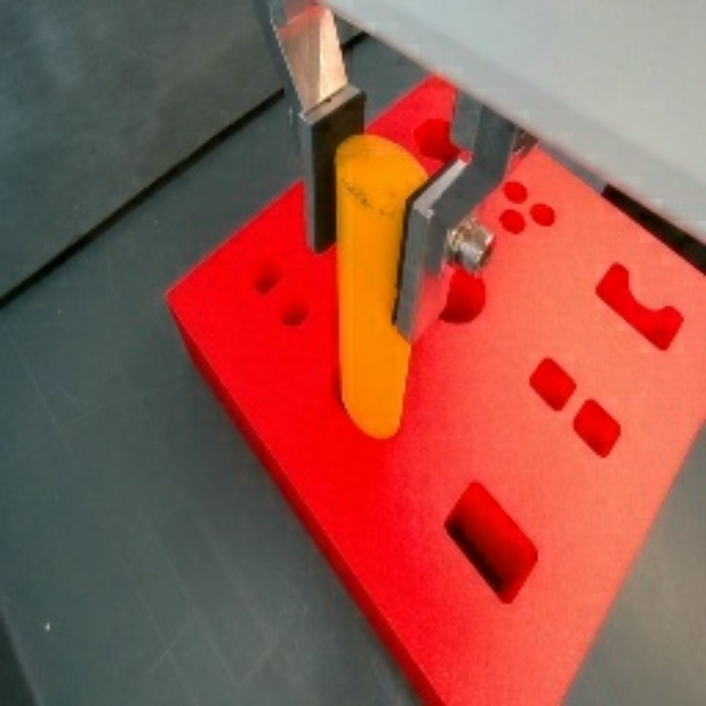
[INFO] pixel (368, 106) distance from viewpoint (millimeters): 378
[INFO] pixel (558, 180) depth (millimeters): 270
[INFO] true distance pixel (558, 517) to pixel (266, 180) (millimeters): 269
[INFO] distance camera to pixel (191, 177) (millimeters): 342
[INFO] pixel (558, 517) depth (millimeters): 187
